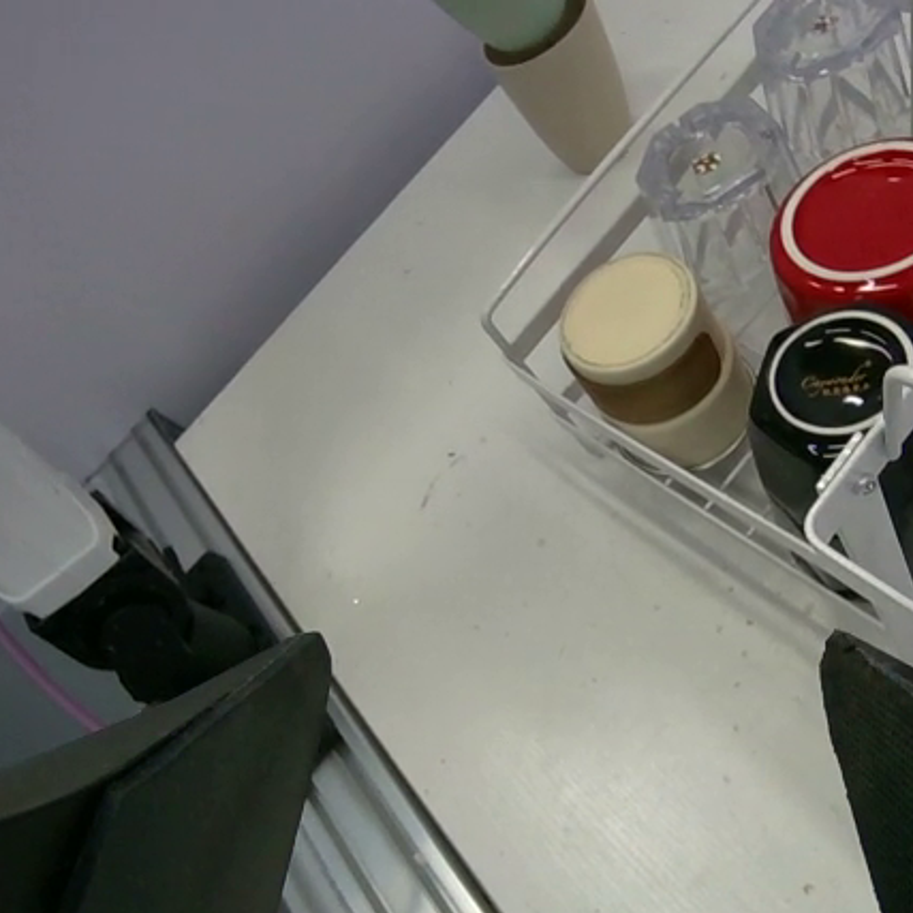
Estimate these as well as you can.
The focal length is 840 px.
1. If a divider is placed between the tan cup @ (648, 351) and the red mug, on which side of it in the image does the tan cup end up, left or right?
left
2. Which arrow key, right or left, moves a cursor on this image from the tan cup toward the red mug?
right
